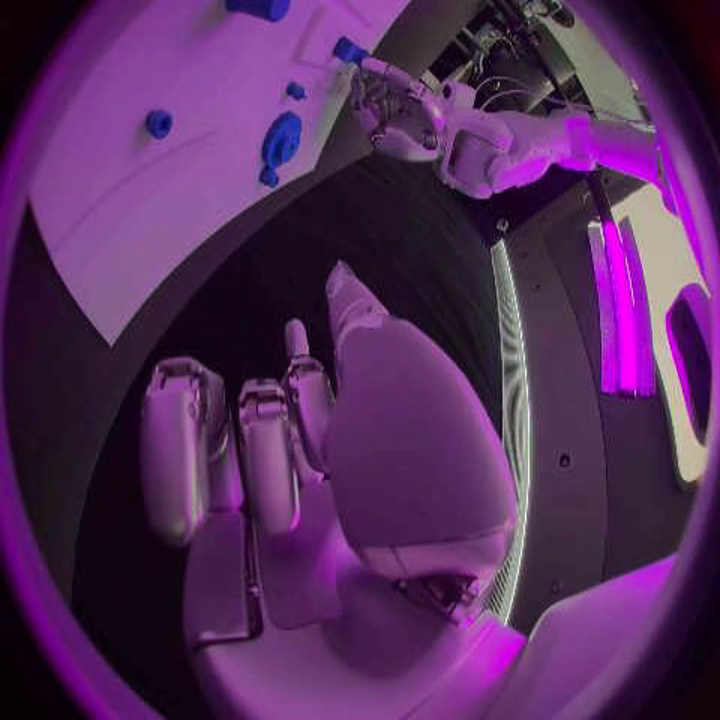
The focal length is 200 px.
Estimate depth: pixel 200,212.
Roughly 148 mm.
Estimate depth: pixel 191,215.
Roughly 138 mm.
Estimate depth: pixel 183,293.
Roughly 205 mm.
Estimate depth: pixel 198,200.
Roughly 135 mm.
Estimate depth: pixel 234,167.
Roughly 151 mm.
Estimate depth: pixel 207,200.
Roughly 147 mm.
